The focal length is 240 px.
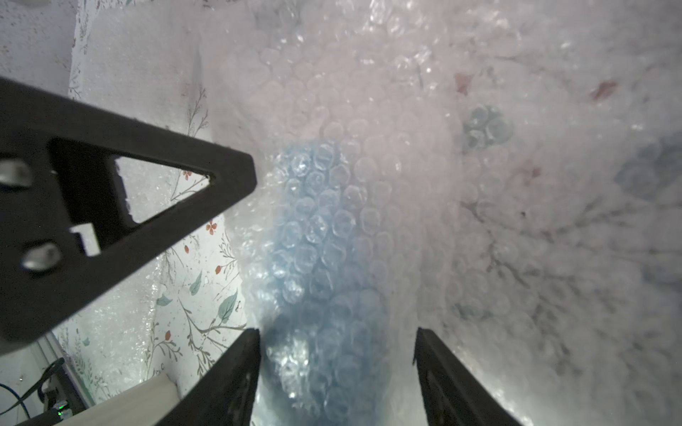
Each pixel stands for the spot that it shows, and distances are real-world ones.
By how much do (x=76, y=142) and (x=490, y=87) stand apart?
15.5 cm

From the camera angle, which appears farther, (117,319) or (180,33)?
(117,319)

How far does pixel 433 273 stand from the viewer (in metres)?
0.120

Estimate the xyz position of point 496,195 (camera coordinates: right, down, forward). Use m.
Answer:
(0.072, -0.006, 0.109)

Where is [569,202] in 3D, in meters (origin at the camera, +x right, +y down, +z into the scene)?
(0.094, -0.002, 0.097)

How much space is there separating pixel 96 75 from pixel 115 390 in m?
0.411

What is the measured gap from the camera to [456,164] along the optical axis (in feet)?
0.385

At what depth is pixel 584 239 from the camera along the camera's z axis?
0.309ft

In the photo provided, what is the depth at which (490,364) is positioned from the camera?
10.7 cm

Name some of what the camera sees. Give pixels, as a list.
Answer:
- light blue vase (317, 228)

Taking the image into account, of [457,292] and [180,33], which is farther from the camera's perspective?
[180,33]

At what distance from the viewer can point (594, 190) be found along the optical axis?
0.093 m

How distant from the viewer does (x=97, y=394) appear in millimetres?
309

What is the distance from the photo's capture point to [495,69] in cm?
11.1

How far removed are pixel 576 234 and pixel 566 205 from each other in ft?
0.038

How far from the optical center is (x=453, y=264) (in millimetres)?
116

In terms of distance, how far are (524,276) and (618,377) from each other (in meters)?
0.042

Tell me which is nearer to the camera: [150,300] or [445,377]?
[445,377]
